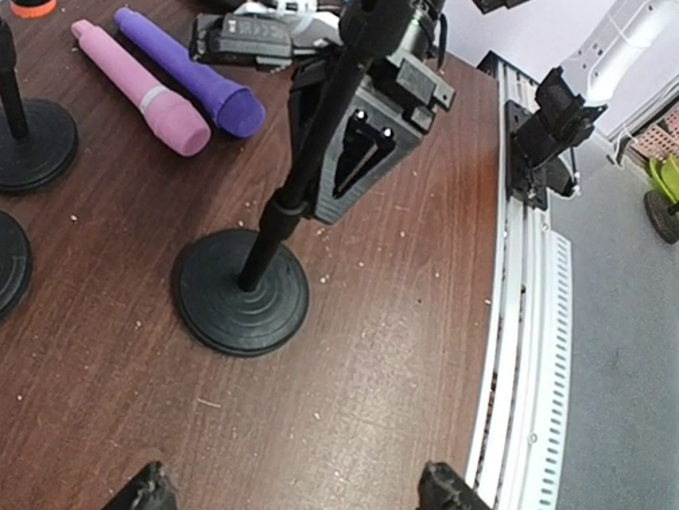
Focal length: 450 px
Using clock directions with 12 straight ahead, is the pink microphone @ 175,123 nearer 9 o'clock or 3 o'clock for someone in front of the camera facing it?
3 o'clock
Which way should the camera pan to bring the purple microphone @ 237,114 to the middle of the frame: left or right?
left
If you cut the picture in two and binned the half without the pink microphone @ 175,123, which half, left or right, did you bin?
right
